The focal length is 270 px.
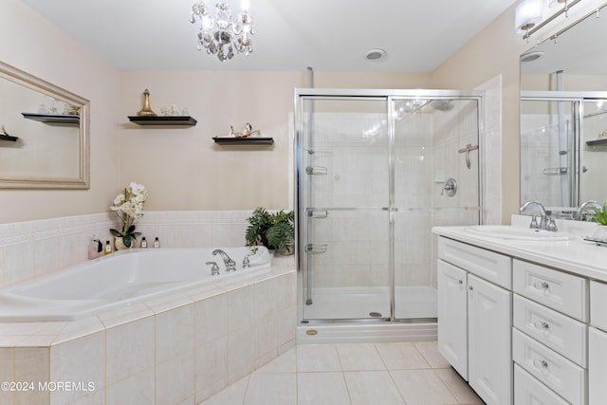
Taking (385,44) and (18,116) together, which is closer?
(18,116)

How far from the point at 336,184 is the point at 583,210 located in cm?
153

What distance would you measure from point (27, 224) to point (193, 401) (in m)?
1.54

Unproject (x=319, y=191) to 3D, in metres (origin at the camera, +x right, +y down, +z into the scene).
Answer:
(0.13, -0.10, 2.33)

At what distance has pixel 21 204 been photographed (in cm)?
175

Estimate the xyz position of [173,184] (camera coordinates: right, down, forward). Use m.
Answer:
(-1.33, -0.18, 2.79)

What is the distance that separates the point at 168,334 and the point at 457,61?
2.97m

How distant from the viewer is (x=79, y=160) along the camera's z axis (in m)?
2.22

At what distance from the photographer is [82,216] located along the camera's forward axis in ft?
7.38

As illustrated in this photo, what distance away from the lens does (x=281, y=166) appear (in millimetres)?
2820

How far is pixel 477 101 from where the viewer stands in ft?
7.04

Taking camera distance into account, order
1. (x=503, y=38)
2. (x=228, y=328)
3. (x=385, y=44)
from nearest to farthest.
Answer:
(x=228, y=328) < (x=503, y=38) < (x=385, y=44)

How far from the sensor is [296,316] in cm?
209

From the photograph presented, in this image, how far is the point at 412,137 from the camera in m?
2.38

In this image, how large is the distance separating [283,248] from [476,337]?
150 cm

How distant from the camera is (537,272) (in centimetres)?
104

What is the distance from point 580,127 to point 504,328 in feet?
3.60

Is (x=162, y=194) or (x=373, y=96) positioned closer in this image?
(x=373, y=96)

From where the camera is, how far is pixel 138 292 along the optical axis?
2.26 meters

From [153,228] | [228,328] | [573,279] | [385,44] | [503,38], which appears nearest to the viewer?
[573,279]

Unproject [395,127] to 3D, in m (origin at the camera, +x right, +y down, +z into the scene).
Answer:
(0.76, -0.62, 2.27)

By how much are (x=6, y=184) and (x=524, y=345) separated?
2.82 metres

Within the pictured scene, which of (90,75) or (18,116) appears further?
(90,75)
